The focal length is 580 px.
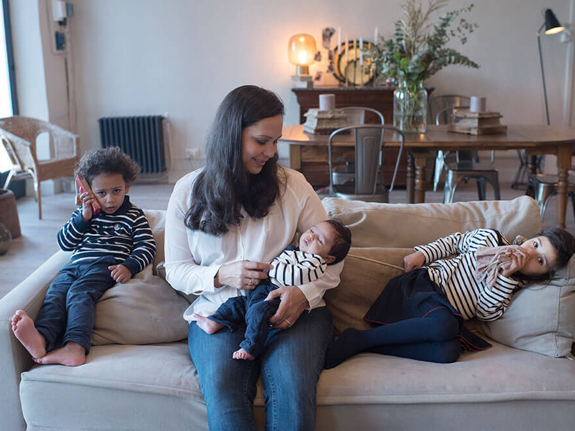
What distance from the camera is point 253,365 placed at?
1565 millimetres

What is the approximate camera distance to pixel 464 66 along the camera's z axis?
555 centimetres

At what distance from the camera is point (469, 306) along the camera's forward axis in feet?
5.83

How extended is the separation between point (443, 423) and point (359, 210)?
0.79 m

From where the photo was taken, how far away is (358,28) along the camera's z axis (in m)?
5.58

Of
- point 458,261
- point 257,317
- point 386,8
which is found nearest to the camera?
point 257,317

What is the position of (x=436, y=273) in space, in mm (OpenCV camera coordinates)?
(471, 182, 1838)

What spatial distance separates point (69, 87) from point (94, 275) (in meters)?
4.43

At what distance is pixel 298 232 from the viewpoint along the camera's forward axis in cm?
183

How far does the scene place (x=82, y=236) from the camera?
6.58ft

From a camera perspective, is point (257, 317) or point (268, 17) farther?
point (268, 17)

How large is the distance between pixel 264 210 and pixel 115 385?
0.64 metres

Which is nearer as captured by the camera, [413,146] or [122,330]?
[122,330]

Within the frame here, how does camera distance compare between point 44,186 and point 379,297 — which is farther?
point 44,186

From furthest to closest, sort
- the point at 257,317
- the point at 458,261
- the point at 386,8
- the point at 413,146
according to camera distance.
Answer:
the point at 386,8, the point at 413,146, the point at 458,261, the point at 257,317

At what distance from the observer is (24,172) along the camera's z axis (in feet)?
16.2

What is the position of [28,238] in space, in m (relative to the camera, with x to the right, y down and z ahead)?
(-1.86, 0.16, 4.19)

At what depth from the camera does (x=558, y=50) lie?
5548 mm

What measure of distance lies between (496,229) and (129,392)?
1.30 meters

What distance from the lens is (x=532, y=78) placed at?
5.62 meters

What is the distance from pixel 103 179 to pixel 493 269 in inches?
51.3

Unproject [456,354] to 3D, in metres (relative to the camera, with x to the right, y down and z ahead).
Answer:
(0.48, 0.39, 1.65)

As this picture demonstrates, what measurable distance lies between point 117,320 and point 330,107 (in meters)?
2.44
